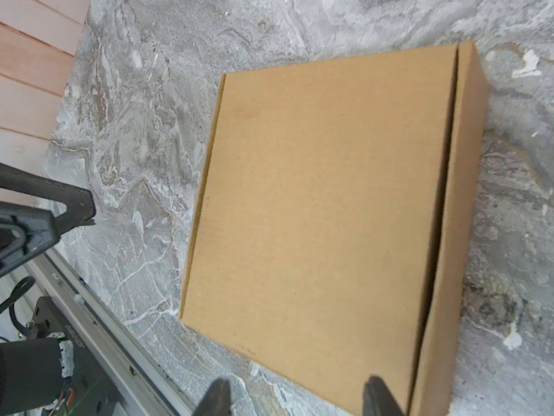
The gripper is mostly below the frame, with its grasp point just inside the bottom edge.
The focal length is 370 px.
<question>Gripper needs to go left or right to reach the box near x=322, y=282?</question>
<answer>Right.</answer>
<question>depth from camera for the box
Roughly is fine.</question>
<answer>About 17 centimeters.</answer>
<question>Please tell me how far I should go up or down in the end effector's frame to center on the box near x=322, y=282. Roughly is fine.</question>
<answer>Down by 3 centimeters.</answer>
